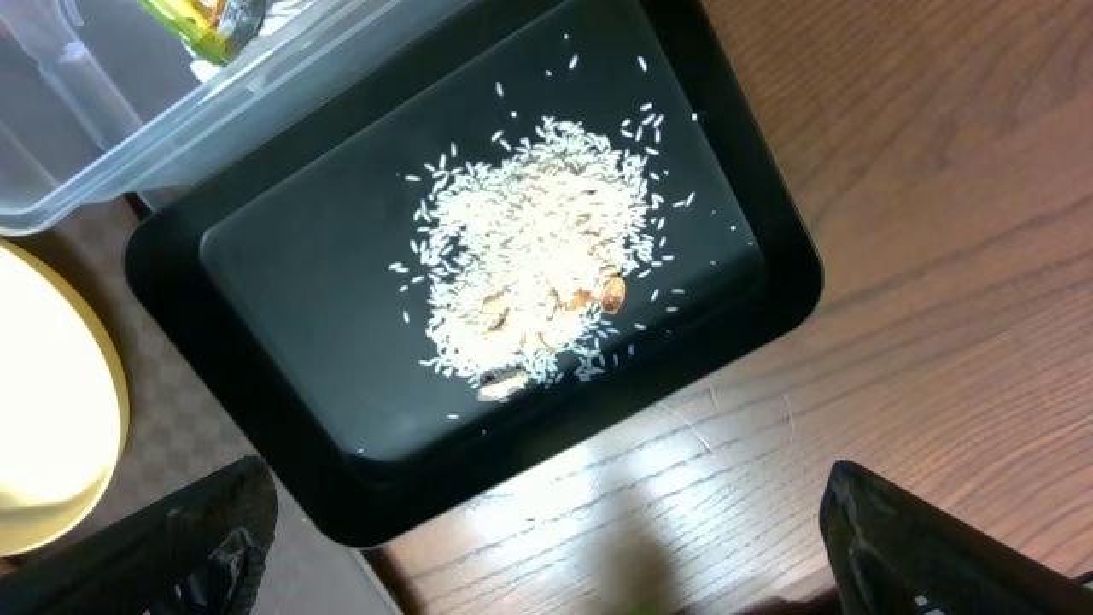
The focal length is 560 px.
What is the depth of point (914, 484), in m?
0.315
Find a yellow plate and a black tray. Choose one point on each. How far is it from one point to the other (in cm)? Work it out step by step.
Yellow plate: at (62, 376), depth ≈ 29.3 cm
Black tray: at (263, 282), depth ≈ 28.1 cm
Offset across the image ≈ 12.5 cm
Depth offset = 29.3 - 28.1 = 1.2 cm
Straight-line distance = √(offset across the image² + depth offset²) = √(12.5² + 1.2²) = 12.6 cm
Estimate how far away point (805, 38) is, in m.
0.255
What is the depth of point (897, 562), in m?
0.075
